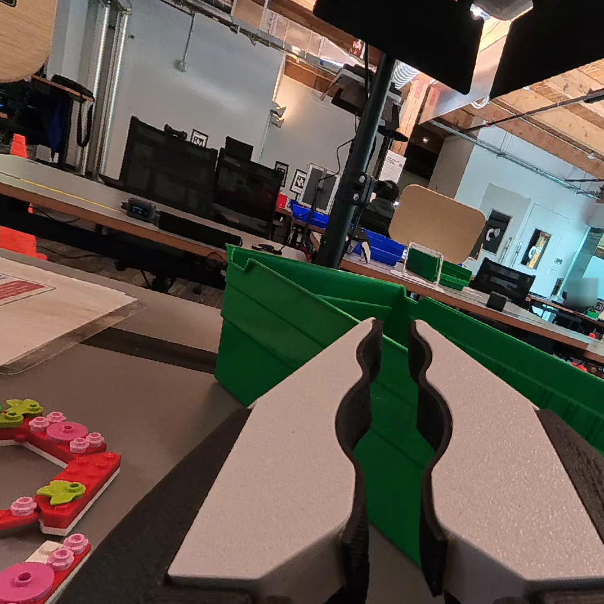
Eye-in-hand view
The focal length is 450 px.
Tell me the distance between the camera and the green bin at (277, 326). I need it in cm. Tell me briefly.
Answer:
30.1 centimeters or so.
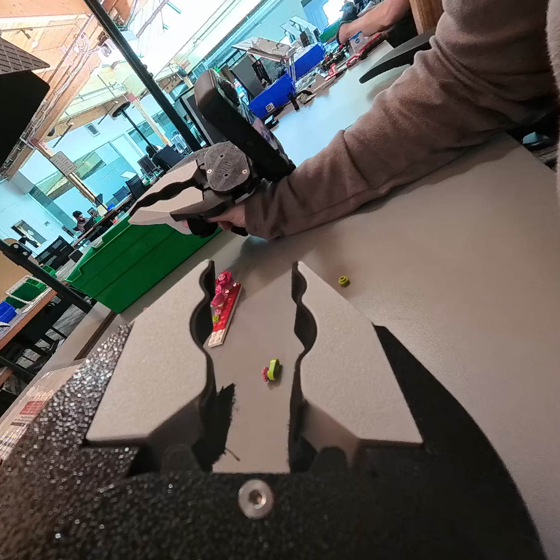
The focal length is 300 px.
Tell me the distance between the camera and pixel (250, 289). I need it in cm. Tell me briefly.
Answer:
31.3 centimeters or so.
